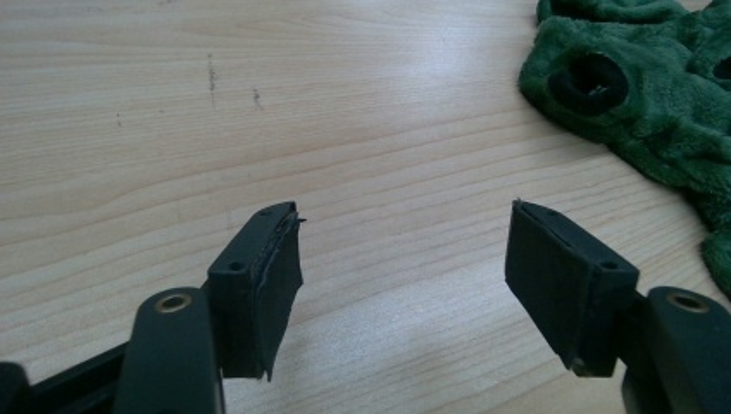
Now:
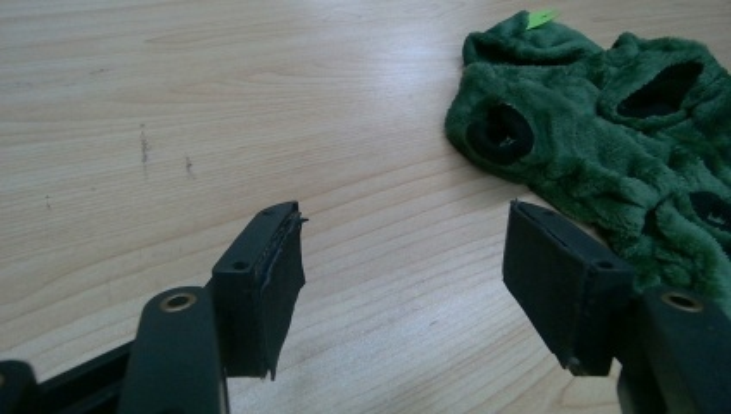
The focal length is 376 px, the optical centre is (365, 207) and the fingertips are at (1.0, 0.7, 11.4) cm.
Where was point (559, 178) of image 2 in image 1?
[647, 137]
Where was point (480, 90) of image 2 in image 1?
[560, 44]
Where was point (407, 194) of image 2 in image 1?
[481, 142]
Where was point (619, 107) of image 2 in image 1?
[716, 69]
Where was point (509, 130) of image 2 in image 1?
[600, 78]
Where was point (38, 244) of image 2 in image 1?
[110, 158]
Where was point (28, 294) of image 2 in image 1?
[101, 203]
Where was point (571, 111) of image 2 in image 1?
[666, 66]
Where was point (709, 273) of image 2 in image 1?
out of view
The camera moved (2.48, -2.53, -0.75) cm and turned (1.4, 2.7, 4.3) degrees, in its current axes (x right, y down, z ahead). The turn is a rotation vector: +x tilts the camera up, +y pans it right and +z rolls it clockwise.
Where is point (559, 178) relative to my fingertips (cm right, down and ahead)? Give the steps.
Same point in image 1: (647, 137)
Lens distortion: small
Corrected for the turn = (647, 137) rotated by (-1.4, -2.7, -4.3) degrees = (614, 129)
Shift in x = 614 - 559 = 55 px
Pixels from centre = 614 - 365 = 249 px
Depth = (focal length * move right - pixels from centre * move ahead) / shift = (376 * 2.48 - 249 * (-0.75)) / 55 = (932.48 - (-186.75)) / 55 = 1119.23 / 55 = 20.3 cm
Right of the camera = (x - centre x) * depth / focal length = (559 - 365) * 20.3 / 376 = 10.5 cm
Down from the camera = (y - centre y) * depth / focal length = (178 - 207) * 20.3 / 376 = -1.6 cm
From the fingertips = (right, down, depth) - fingertips = (10.5, -1.6, 20.3) - (1.0, 0.7, 11.4) = (9.5, -2.3, 8.9) cm
Would the fingertips close on that exact spot? no
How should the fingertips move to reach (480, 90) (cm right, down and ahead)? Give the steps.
Same point in image 1: (560, 44)
Lens distortion: small
Corrected for the turn = (560, 44) rotated by (-1.4, -2.7, -4.3) degrees = (524, 45)
Shift in y = 45 - 90 = -45 px
Pixels from centre = 45 - 207 = -162 px
Depth = (focal length * move down - pixels from centre * move ahead) / shift = (376 * (-2.53) - (-162) * (-0.75)) / (-45) = (-951.28 - 121.5) / (-45) = -1072.78 / (-45) = 23.8 cm
Right of the camera = (x - centre x) * depth / focal length = (480 - 365) * 23.8 / 376 = 7.3 cm
Down from the camera = (y - centre y) * depth / focal length = (90 - 207) * 23.8 / 376 = -7.4 cm
From the fingertips = (right, down, depth) - fingertips = (7.3, -7.4, 23.8) - (1.0, 0.7, 11.4) = (6.3, -8.1, 12.4) cm
Would the fingertips close on that exact spot? no
